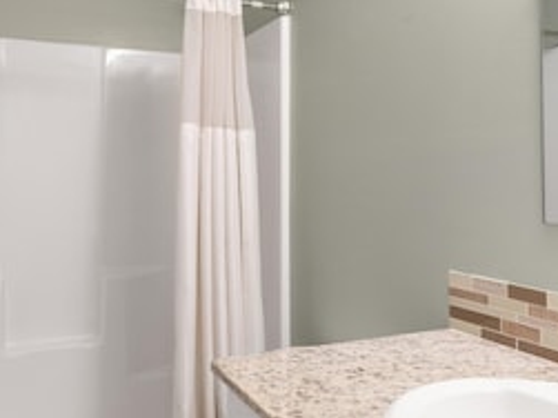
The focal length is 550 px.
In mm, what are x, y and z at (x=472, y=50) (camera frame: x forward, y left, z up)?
(1188, -425, 349)

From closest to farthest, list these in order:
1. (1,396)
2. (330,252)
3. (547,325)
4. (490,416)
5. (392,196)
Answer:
(490,416), (547,325), (392,196), (330,252), (1,396)

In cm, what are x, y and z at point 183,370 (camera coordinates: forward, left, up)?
(173, 29, -49)

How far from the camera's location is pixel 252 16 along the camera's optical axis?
227cm

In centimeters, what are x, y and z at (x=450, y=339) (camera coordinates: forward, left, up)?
(118, -37, -27)

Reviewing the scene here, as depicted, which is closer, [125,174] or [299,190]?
[299,190]

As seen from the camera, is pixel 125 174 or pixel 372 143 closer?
pixel 372 143

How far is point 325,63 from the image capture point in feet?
5.76

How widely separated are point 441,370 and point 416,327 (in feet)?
1.38

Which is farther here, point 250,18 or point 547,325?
point 250,18

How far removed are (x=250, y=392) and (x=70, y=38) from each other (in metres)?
2.06

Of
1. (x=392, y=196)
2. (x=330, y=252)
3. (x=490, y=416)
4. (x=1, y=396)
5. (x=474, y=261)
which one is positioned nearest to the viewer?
(x=490, y=416)

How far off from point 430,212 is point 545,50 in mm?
456

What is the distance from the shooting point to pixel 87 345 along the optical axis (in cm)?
242

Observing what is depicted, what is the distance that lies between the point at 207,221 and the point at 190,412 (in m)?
0.59

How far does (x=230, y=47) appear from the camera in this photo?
1.81 metres

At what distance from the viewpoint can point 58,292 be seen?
7.86ft

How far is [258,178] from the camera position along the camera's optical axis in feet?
7.06

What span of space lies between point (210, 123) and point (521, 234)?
104 centimetres

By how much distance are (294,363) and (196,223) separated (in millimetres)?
840

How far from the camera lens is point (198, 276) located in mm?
1775

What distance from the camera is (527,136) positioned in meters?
1.07

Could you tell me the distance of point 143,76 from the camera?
2479 mm
